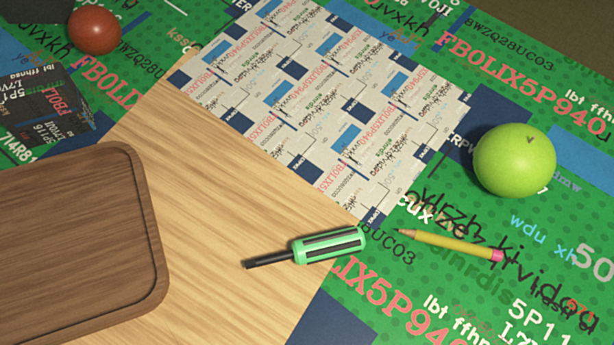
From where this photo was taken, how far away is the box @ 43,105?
Roughly 44.9 centimeters.

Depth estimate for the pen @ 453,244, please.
Around 44.6 centimeters.

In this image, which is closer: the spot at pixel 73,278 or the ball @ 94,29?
It's the spot at pixel 73,278.

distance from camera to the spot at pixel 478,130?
It's 52.0 centimeters away.

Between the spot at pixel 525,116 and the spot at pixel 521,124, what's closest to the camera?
The spot at pixel 521,124 is closer to the camera.

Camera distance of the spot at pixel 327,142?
It's about 50.7 centimeters away.

